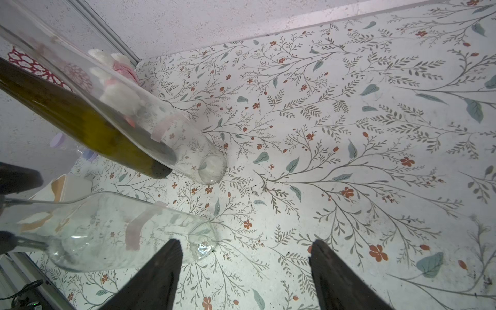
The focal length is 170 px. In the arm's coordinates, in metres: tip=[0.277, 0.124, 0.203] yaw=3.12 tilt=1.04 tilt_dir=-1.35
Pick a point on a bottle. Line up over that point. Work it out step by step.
Bottle: at (57, 105)
Going straight down, the gripper lands at: (296, 256)
Gap right in the picture ≈ -0.276 m
Gap up in the picture ≈ 0.169 m
Picture right, in the arm's axes = (cos(yaw), sin(yaw)) = (cos(3.12), sin(3.12)) = (-1.000, 0.022)
Picture up, in the arm's axes = (-sin(yaw), cos(yaw)) = (-0.022, -1.000)
Move = gap right × picture right + gap up × picture up = -0.276 × (-1.000, 0.022) + 0.169 × (-0.022, -1.000) = (0.272, -0.175) m
Target = tip + move = (0.277, 0.124) + (0.272, -0.175) = (0.549, -0.051) m
Length of the move = √(0.272² + (-0.175)²) = 0.323 m
Lined up to begin with (within 0.02 m)? 0.323 ≥ 0.02, so no
